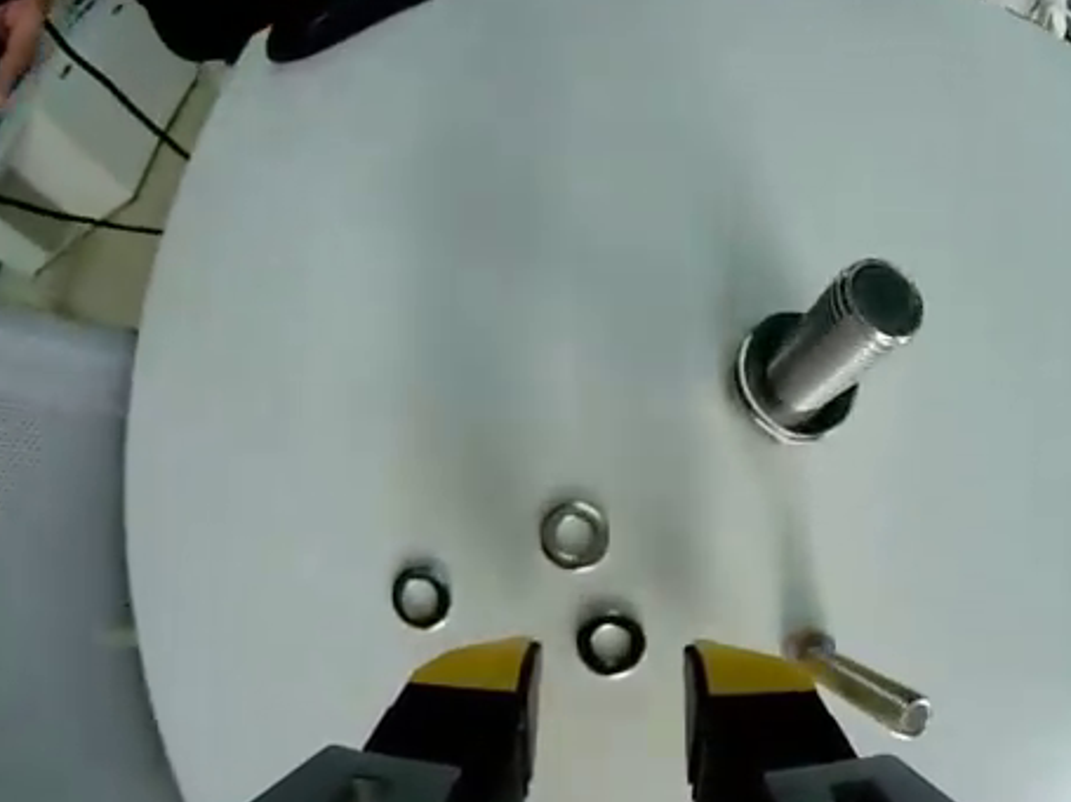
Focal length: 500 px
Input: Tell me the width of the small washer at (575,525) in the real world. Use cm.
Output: 1.9 cm
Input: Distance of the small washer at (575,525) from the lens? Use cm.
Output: 13.8 cm
